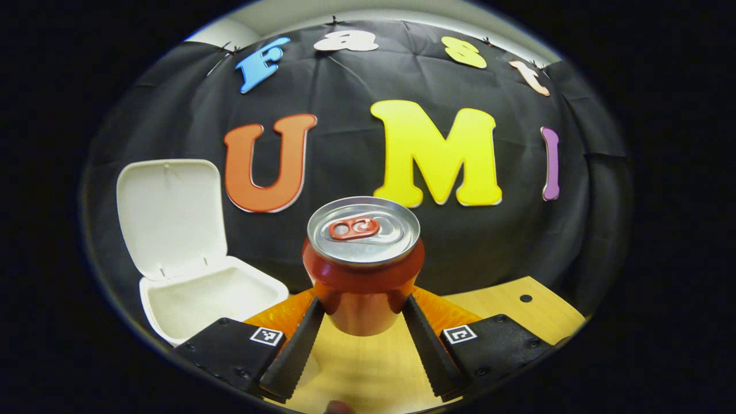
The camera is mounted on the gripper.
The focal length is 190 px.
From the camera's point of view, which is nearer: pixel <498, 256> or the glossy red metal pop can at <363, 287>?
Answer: glossy red metal pop can at <363, 287>
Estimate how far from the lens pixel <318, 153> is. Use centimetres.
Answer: 42.5
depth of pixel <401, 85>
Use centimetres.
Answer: 39.1
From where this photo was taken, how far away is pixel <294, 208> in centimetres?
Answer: 43.8
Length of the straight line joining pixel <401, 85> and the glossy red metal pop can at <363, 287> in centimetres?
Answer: 54.7
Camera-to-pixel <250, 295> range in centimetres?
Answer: 23.6
